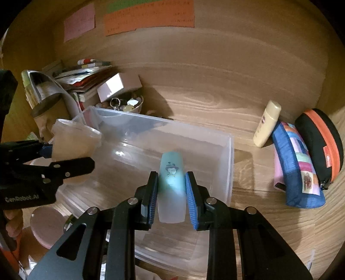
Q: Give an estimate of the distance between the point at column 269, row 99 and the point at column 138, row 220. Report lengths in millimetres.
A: About 304 millimetres, straight-line.
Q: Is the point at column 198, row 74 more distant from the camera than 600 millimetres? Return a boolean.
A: false
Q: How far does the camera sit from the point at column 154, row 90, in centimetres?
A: I'd estimate 28.7 centimetres.
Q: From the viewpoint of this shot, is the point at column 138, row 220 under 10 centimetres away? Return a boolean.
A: true
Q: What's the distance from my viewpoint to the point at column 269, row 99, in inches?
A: Estimated at 8.5 inches.
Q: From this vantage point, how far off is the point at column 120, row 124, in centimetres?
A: The camera is 21.8 centimetres from the point at column 120, row 124.
